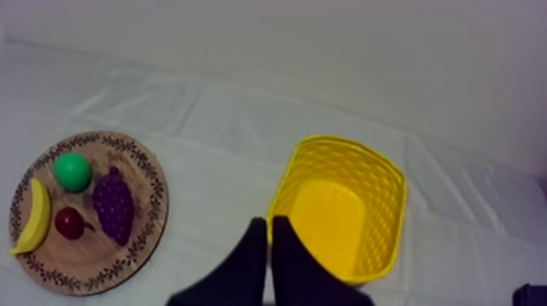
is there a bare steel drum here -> no
I'd like to know which is nearer the camera: the spot at (97, 19) or the spot at (436, 45). -> spot at (436, 45)
Compared with the spot at (372, 150), is the spot at (334, 81) closer to the camera? -> no
